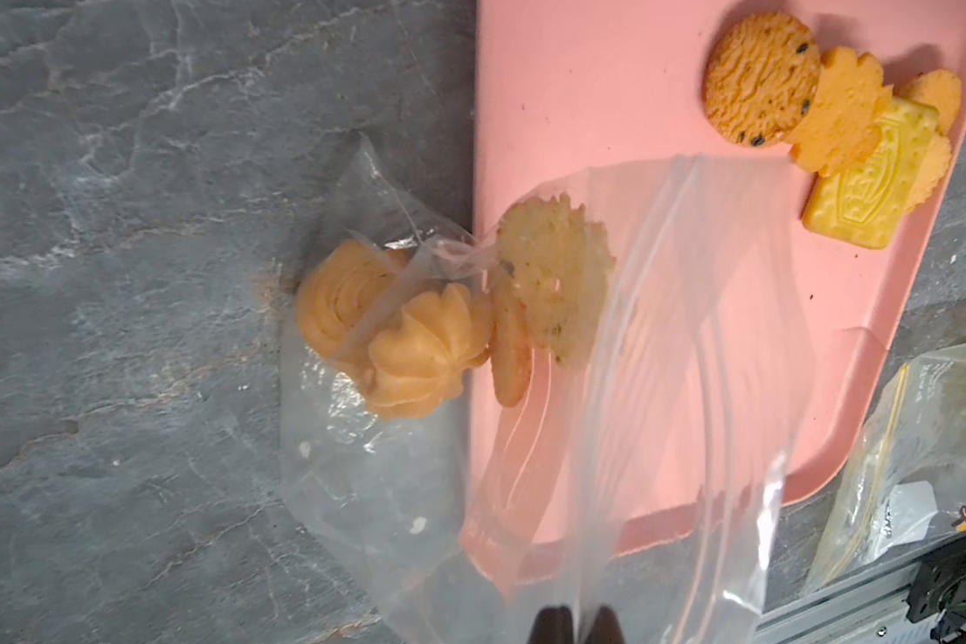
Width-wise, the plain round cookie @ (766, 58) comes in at 0.041m.
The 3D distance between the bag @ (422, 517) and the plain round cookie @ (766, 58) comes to 0.209m.
